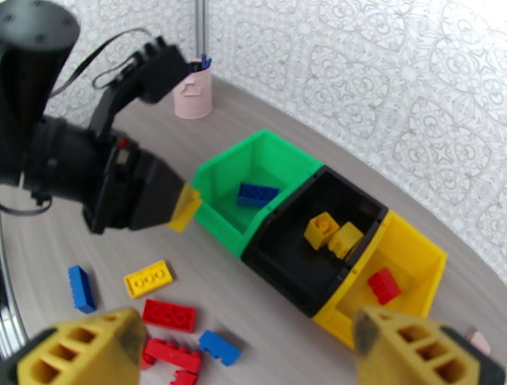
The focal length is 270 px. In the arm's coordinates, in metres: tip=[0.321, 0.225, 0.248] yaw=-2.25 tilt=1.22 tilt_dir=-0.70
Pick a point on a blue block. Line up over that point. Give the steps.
Blue block: at (213, 344)
Where the gripper would land: (244, 369)
Gap right in the image: about -0.035 m
Gap up in the image: about 0.028 m
Image right, in the arm's axes = (cos(yaw), sin(yaw)) = (cos(-2.25), sin(-2.25)) = (-0.628, -0.778)
Image up, in the arm's axes = (-sin(yaw), cos(yaw)) = (0.778, -0.628)
Move = gap right * image right + gap up * image up = -0.035 * (-0.628, -0.778) + 0.028 * (0.778, -0.628) = (0.044, 0.010) m
Goal = tip + move = (0.321, 0.225) + (0.044, 0.010) = (0.365, 0.235) m
Length of the move = sqrt(0.044^2 + 0.010^2) = 0.045 m
Already lined up (within 0.02 m)? 0.045 >= 0.02, so no
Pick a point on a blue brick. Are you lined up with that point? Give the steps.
Blue brick: at (252, 195)
Where the gripper would land: (244, 369)
Gap right in the image: about 0.009 m
Gap up in the image: about 0.259 m
Image right, in the arm's axes = (cos(yaw), sin(yaw)) = (cos(-2.25), sin(-2.25)) = (-0.628, -0.778)
Image up, in the arm's axes = (-sin(yaw), cos(yaw)) = (0.778, -0.628)
Move = gap right * image right + gap up * image up = 0.009 * (-0.628, -0.778) + 0.259 * (0.778, -0.628) = (0.196, -0.170) m
Goal = tip + move = (0.321, 0.225) + (0.196, -0.170) = (0.517, 0.055) m
Length of the move = sqrt(0.196^2 + (-0.170)^2) = 0.259 m
Lined up (within 0.02 m)? 0.259 >= 0.02, so no
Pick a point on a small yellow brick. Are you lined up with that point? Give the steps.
Small yellow brick: at (145, 281)
Where the gripper would land: (244, 369)
Gap right in the image: about -0.136 m
Gap up in the image: about 0.108 m
Image right, in the arm's axes = (cos(yaw), sin(yaw)) = (cos(-2.25), sin(-2.25)) = (-0.628, -0.778)
Image up, in the arm's axes = (-sin(yaw), cos(yaw)) = (0.778, -0.628)
Move = gap right * image right + gap up * image up = -0.136 * (-0.628, -0.778) + 0.108 * (0.778, -0.628) = (0.169, 0.038) m
Goal = tip + move = (0.321, 0.225) + (0.169, 0.038) = (0.490, 0.263) m
Length of the move = sqrt(0.169^2 + 0.038^2) = 0.173 m
Lined up (within 0.02 m)? 0.173 >= 0.02, so no
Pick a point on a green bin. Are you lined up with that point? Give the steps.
Green bin: at (265, 159)
Where the gripper would land: (244, 369)
Gap right in the image: about 0.031 m
Gap up in the image: about 0.335 m
Image right, in the arm's axes = (cos(yaw), sin(yaw)) = (cos(-2.25), sin(-2.25)) = (-0.628, -0.778)
Image up, in the arm's axes = (-sin(yaw), cos(yaw)) = (0.778, -0.628)
Move = gap right * image right + gap up * image up = 0.031 * (-0.628, -0.778) + 0.335 * (0.778, -0.628) = (0.241, -0.234) m
Goal = tip + move = (0.321, 0.225) + (0.241, -0.234) = (0.562, -0.009) m
Length of the move = sqrt(0.241^2 + (-0.234)^2) = 0.336 m
Lined up (within 0.02 m)? 0.336 >= 0.02, so no
